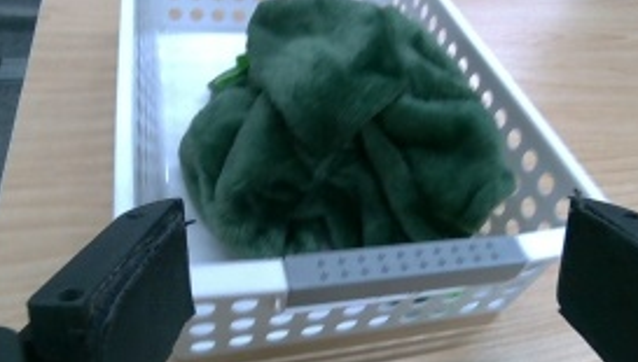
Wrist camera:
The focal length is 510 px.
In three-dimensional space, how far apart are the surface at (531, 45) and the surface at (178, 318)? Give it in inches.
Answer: 16.3 inches
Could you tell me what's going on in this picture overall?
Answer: A white plastic basket with holes in its sides sits on a light wood-grain surface, with a bunched-up, dark green fuzzy cloth inside it. Two black gripper fingers reach in from the lower left and right, on either side of the basket's grey-handled front edge.
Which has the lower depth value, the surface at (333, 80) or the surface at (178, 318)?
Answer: the surface at (178, 318)
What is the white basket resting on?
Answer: The white basket is resting on a surface with a light wood-grain look.
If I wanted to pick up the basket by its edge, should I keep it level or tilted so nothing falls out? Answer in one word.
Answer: Level
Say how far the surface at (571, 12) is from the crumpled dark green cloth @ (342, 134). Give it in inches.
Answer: 15.6 inches
